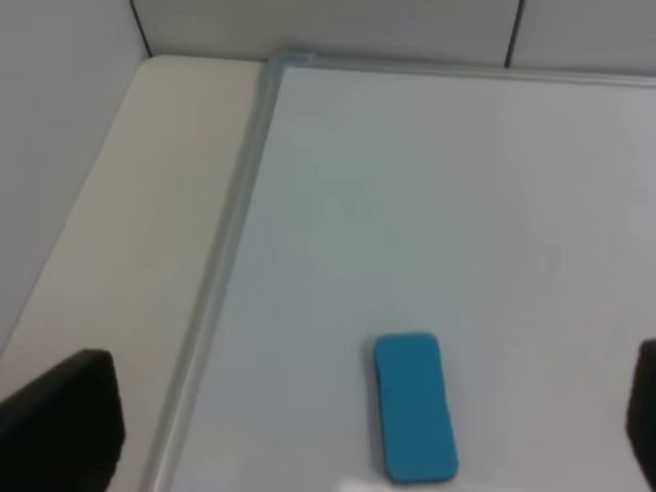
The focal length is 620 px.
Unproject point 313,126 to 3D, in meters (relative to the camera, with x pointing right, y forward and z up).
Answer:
(-0.020, 0.598, 0.119)

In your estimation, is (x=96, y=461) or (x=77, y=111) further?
(x=77, y=111)

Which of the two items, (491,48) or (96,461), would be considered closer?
(96,461)

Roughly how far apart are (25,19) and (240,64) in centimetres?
23.9

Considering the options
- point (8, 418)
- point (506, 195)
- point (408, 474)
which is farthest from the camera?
point (506, 195)

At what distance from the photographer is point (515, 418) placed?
428 millimetres

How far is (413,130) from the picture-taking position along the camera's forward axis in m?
0.594

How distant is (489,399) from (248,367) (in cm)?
17.2

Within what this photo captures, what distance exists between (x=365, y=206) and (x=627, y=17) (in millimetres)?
302

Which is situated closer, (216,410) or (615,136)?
(216,410)

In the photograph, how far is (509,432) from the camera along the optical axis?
423 millimetres

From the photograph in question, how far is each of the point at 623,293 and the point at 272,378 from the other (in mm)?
273

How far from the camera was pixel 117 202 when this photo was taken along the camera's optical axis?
1.781 ft

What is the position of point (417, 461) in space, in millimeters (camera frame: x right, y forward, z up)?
(54, 403, -136)

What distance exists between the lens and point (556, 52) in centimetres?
61.2

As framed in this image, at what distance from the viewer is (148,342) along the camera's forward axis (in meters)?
0.466

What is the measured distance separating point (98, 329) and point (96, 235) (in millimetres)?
90

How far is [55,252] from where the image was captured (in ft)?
1.697

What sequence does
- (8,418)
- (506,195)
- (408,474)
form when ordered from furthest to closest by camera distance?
1. (506,195)
2. (408,474)
3. (8,418)

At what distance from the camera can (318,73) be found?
2.124 ft

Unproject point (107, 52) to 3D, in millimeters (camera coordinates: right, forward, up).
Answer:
(-216, 598, 188)

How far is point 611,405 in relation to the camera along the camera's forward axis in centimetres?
43.2

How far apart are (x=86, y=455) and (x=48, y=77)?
1.544 feet
